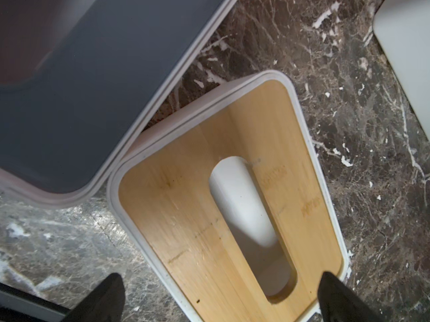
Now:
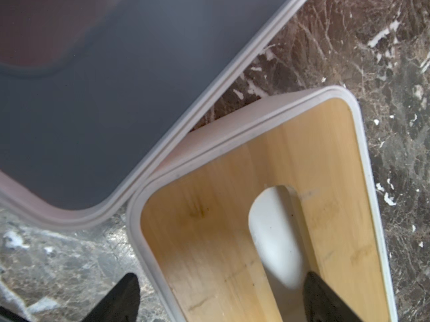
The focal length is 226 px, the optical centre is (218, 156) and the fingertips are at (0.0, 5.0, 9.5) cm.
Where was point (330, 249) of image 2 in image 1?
[282, 204]
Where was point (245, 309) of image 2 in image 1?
[215, 258]
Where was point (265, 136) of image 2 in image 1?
[214, 118]
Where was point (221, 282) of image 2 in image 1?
[192, 238]
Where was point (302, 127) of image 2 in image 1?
[245, 107]
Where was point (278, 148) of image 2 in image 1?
[226, 126]
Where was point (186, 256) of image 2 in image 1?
[160, 220]
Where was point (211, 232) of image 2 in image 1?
[178, 200]
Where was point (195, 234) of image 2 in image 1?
[165, 202]
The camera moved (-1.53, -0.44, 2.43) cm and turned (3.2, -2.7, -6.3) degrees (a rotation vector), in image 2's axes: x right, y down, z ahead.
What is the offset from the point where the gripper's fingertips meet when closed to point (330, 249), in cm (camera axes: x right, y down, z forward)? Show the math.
In image 1: (282, 204)
Lens distortion: small
Without the rotation = (282, 204) rotated by (-3.2, 2.7, 6.3) degrees = (288, 226)
Shift in x = 288 - 330 = -42 px
Pixels from centre = 288 - 218 = 70 px
Depth = (focal length × move right - pixels from centre × move ahead) / shift = (226 × (-1.53) - 70 × 2.43) / (-42) = (-345.78 - 170.1) / (-42) = -515.88 / (-42) = 12.3 cm
Right of the camera ≈ 6.1 cm
Down from the camera ≈ 4.8 cm
From the fingertips = (right, down, depth) - fingertips = (6.1, 4.8, 12.3) - (0.0, 5.0, 9.5) = (6.1, -0.2, 2.8) cm
Would the fingertips close on that exact spot? no
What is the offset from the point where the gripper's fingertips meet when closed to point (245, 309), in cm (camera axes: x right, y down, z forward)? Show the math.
In image 1: (215, 258)
Lens distortion: small
Without the rotation = (215, 258) rotated by (-3.2, 2.7, 6.3) degrees = (214, 273)
Shift in y = 273 - 309 = -36 px
Pixels from centre = 273 - 156 = 117 px
Depth = (focal length × move down - pixels from centre × move ahead) / shift = (226 × (-0.44) - 117 × 2.43) / (-36) = (-99.44 - 284.31) / (-36) = -383.75 / (-36) = 10.7 cm
Right of the camera ≈ 1.3 cm
Down from the camera ≈ 6.8 cm
From the fingertips = (right, down, depth) - fingertips = (1.3, 6.8, 10.7) - (0.0, 5.0, 9.5) = (1.3, 1.8, 1.2) cm
Would the fingertips close on that exact spot? no
